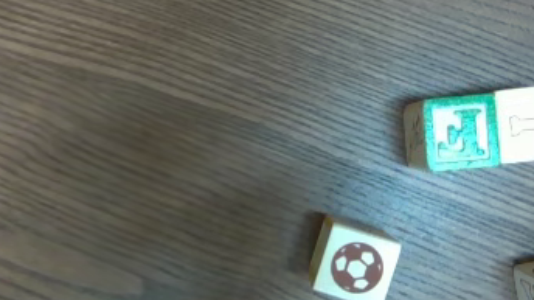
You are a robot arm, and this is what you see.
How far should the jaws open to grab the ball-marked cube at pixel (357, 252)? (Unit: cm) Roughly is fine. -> 3
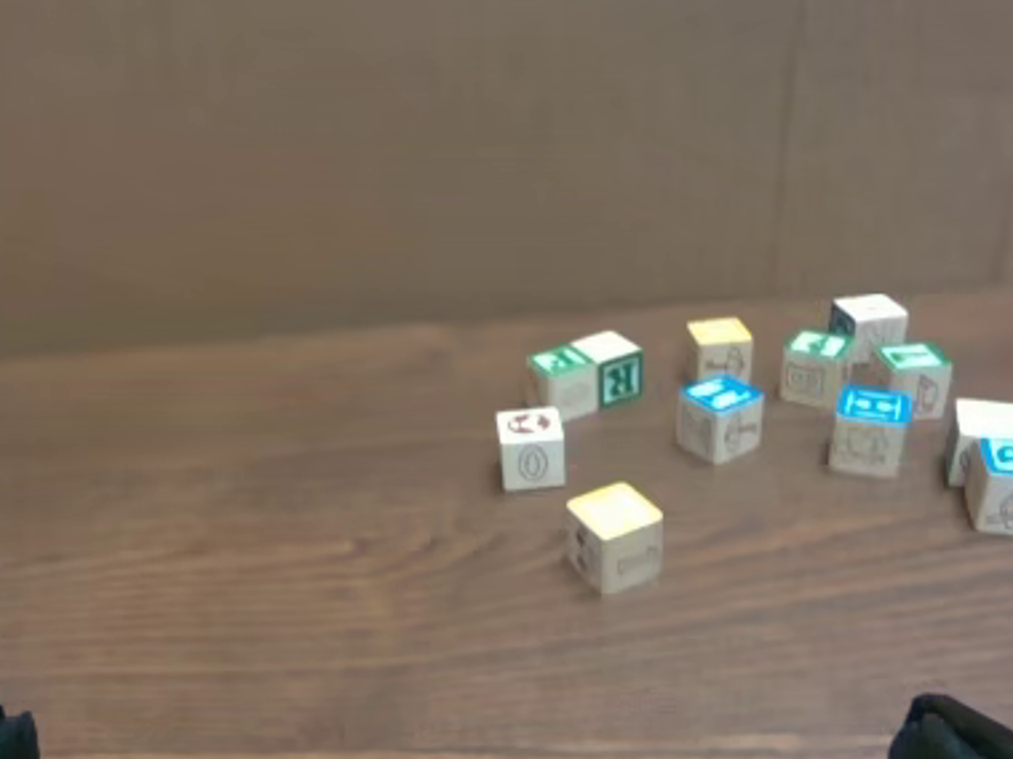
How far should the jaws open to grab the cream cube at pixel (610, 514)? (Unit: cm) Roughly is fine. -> 4
